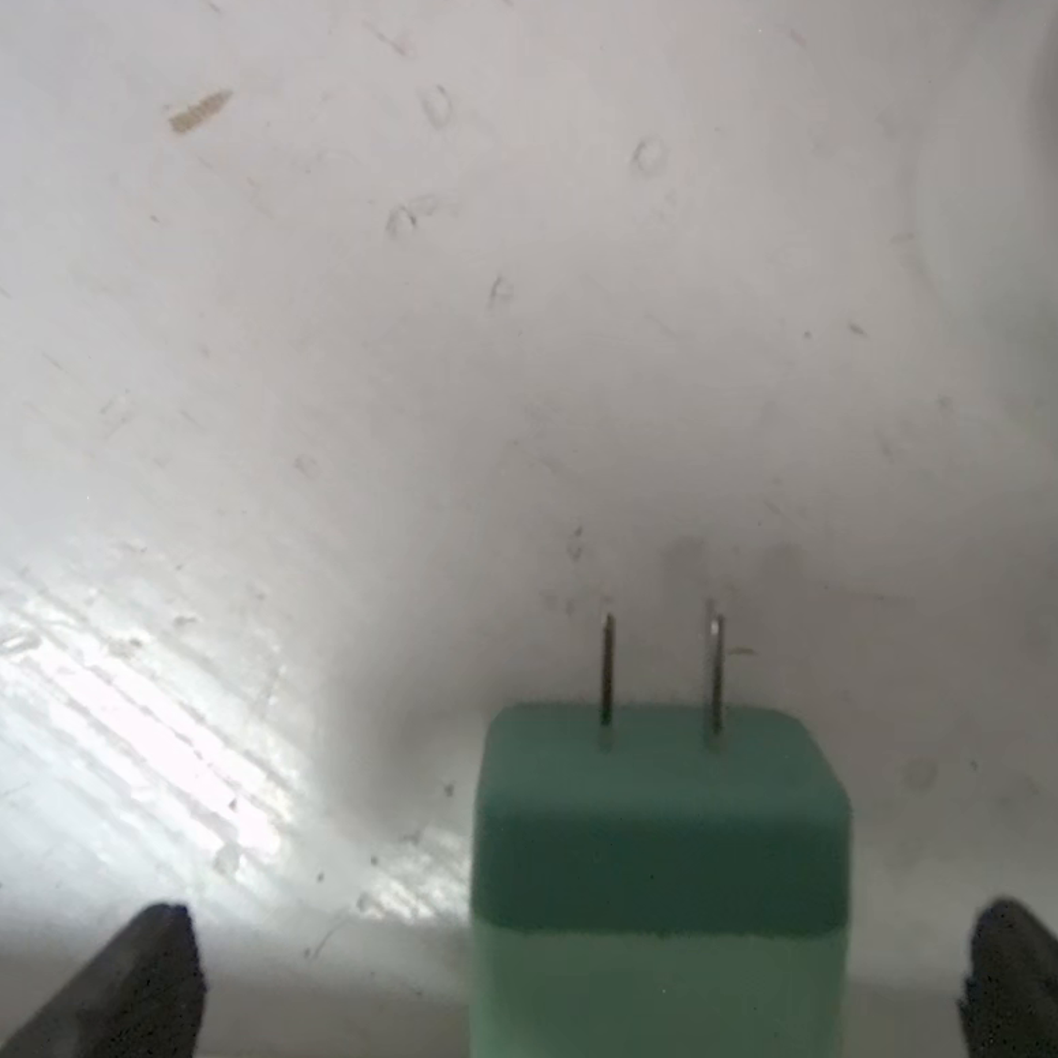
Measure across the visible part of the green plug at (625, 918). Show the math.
Real size ≈ 4.0 cm
Endpoints: (470, 916), (849, 921)
Size in the image = √((849 − 470)² + (921 − 916)²) = 379 px
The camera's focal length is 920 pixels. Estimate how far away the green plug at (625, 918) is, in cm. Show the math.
Depth = focal length × real size / size in the image = 920 × 4.0 / 379 = 9.7 cm
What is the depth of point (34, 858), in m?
0.119
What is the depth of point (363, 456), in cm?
11.7
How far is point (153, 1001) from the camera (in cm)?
8.5
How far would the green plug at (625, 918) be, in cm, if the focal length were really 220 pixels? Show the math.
Depth = focal length × real size / size in the image = 220 × 4.0 / 379 = 2.3 cm
